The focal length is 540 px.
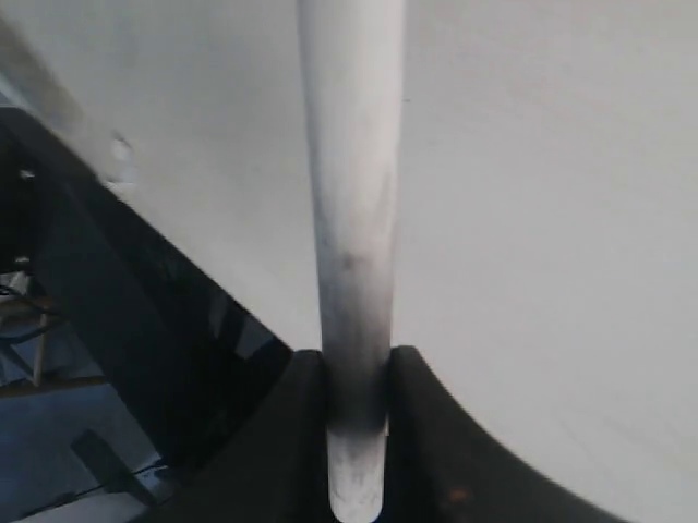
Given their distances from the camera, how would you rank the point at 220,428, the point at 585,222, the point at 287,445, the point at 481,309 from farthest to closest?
the point at 220,428 → the point at 481,309 → the point at 585,222 → the point at 287,445

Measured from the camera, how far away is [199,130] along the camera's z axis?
0.301 meters

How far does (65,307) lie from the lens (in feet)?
1.381

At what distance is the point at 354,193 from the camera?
0.290ft

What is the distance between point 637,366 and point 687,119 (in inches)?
3.15

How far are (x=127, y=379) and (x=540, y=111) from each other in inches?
15.41

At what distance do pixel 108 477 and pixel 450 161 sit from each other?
0.316m

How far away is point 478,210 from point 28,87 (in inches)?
15.08

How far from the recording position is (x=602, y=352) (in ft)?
0.609

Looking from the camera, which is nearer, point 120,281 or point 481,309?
point 481,309

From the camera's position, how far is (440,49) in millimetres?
204

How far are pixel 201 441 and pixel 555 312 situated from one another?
1.151 ft

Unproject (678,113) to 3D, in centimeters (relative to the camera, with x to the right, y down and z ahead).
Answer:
(9.8, -3.7, 16.0)

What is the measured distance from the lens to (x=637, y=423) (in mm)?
182

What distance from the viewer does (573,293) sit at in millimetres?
188

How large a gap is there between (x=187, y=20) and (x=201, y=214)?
10.6 cm

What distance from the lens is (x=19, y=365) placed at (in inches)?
77.90

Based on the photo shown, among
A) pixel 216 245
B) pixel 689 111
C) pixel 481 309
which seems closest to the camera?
pixel 689 111

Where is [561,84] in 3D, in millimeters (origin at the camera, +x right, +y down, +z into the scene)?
(71, -52, 179)

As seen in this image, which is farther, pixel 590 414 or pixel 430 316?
pixel 430 316

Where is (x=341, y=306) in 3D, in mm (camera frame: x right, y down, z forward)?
(-1, 12, 100)

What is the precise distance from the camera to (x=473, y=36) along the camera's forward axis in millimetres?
195

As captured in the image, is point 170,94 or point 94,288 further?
point 94,288
